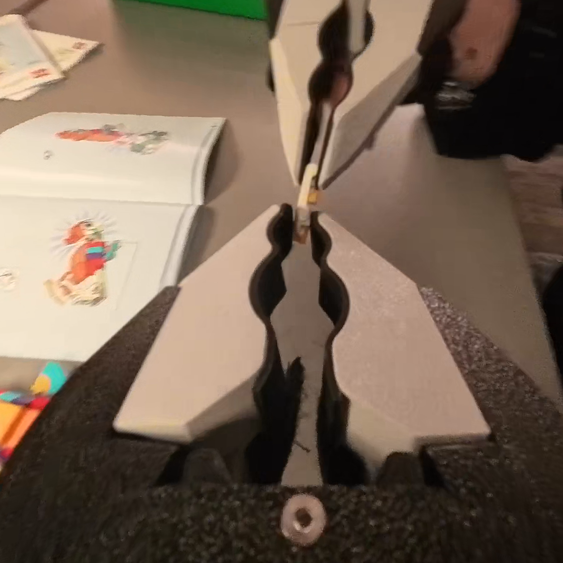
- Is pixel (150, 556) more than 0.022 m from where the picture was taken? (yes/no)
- yes
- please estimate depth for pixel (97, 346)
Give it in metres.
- 0.238 m
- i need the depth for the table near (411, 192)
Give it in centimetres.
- 29.8 cm
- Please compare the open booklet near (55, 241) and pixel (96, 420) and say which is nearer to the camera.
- pixel (96, 420)
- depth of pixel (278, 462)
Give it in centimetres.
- 20.0 cm
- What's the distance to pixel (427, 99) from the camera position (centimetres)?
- 30.5 cm
